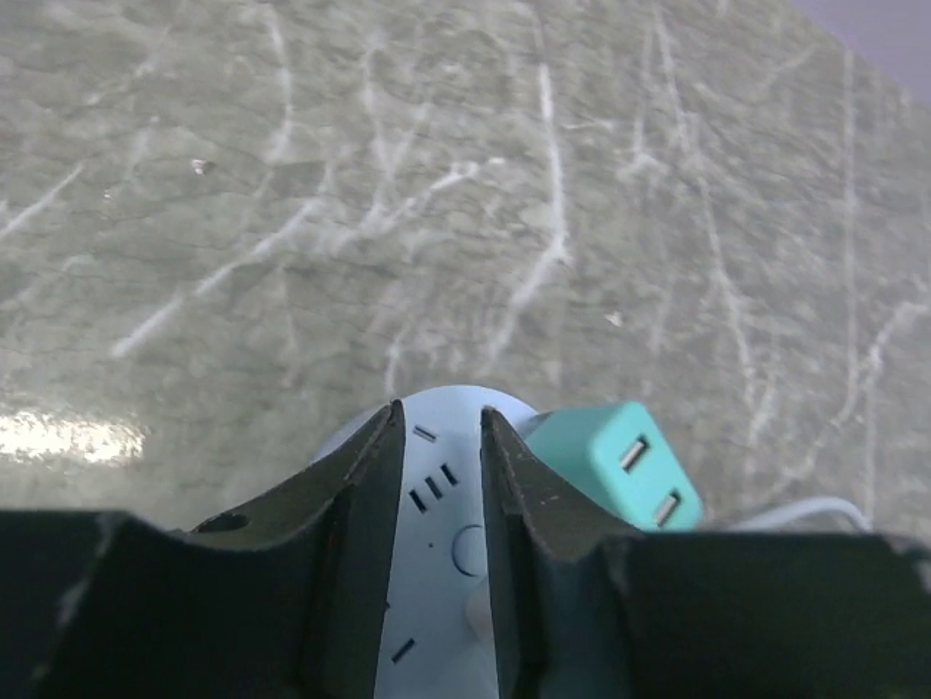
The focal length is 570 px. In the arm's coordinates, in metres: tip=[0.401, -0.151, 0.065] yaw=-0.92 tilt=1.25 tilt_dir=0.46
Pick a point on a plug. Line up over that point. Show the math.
Plug: at (608, 450)
Spot straight below the gripper: (370, 446)
Offset right in the picture: about 0.036 m
Offset up in the picture: about -0.007 m
Picture right, in the arm's axes = (cos(yaw), sin(yaw)) = (cos(-0.92), sin(-0.92)) = (0.606, -0.796)
Picture up, in the arm's axes = (-sin(yaw), cos(yaw)) = (0.796, 0.606)
Move = offset right * picture right + offset up * picture up = 0.036 * (0.606, -0.796) + (-0.007) * (0.796, 0.606) = (0.016, -0.033) m
Goal = tip + move = (0.401, -0.151) + (0.016, -0.033) = (0.417, -0.184) m
Distance to move = sqrt(0.016^2 + (-0.033)^2) = 0.037 m
Lined up before moving (within 0.02 m)? 0.037 >= 0.02, so no
